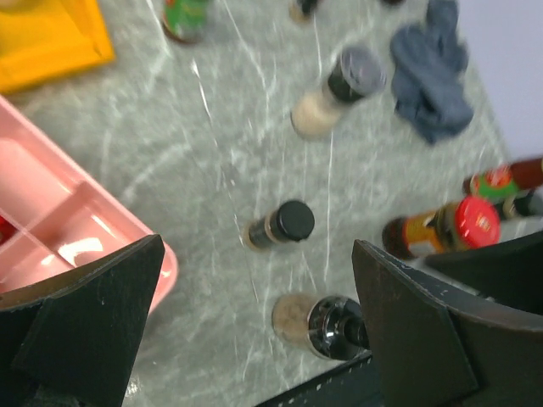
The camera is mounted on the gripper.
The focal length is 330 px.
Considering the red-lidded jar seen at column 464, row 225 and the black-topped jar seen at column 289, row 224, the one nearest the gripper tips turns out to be the black-topped jar.
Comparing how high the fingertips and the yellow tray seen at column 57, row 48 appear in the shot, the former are lower.
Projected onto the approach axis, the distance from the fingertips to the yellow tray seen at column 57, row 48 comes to 25 cm.
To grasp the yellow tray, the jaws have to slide left.
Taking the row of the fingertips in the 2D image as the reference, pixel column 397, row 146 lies above it.
